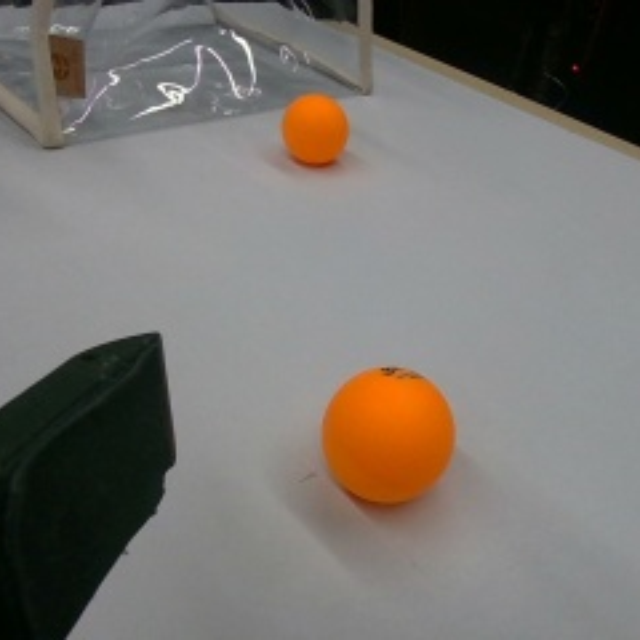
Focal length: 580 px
the orange ping-pong ball at 388,420, width
Report lengths in centimetres. Return JSON.
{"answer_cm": 3.8}
The orange ping-pong ball at 388,420 is how far from the small tan label at 68,46 in centimetres? Return JSON.
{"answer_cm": 29.6}
Is the orange ping-pong ball at 388,420 nearer to the camera than the small tan label at 68,46, or the other way round? Return JSON.
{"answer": "orange ping-pong ball"}
